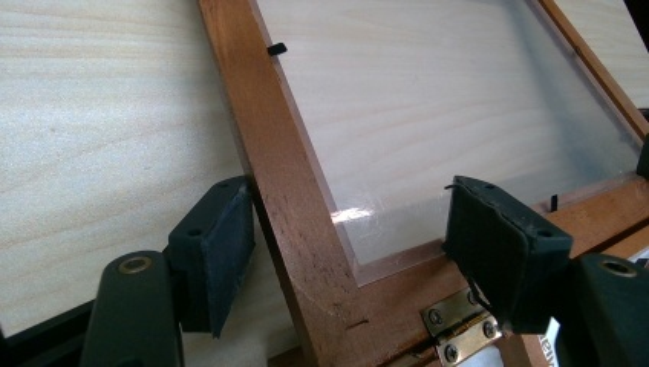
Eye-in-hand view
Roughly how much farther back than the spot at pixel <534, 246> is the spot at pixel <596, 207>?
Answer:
7.9 centimetres
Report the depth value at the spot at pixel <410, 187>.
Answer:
16.2 centimetres
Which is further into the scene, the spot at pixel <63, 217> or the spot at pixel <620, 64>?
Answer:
The spot at pixel <620, 64>
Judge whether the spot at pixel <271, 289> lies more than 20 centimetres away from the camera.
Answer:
Nope
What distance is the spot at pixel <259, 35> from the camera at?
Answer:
11.0 centimetres
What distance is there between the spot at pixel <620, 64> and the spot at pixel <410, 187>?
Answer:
32.5 centimetres
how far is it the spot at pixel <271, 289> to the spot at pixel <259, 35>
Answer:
8.8 centimetres
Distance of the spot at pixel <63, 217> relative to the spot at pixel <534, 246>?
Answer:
12.4 centimetres
